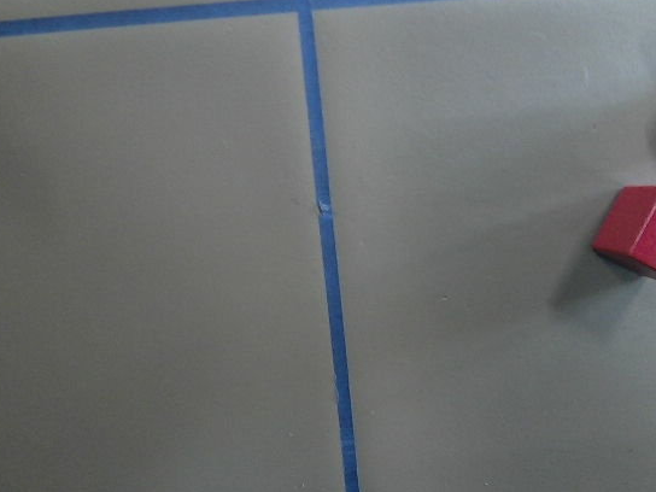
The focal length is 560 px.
Question: For this image, determine the depth of the spot at (521,256). Round it. Don't use digits.
Answer: Thirty-nine centimetres

Question: Range to the spot at (148,87)? Round it. Don't use digits.
Answer: Thirty-seven centimetres

Question: What distance is the spot at (205,391) from the camera at? Round it. Don't use digits.
Answer: Thirty-eight centimetres

Question: How far from the camera would you say the spot at (525,353) is? Round it. Don't use digits.
Answer: Thirty-nine centimetres

Question: How far away does the spot at (180,439) sit from the point where this was shot? Round it. Don't use digits.
Answer: Thirty-nine centimetres

Question: What's the z-distance of the spot at (548,275) from the camera? Round it. Don't use digits.
Answer: Thirty-nine centimetres

Question: Say the depth of the spot at (420,308). Round it. Don't use digits.
Answer: Thirty-nine centimetres

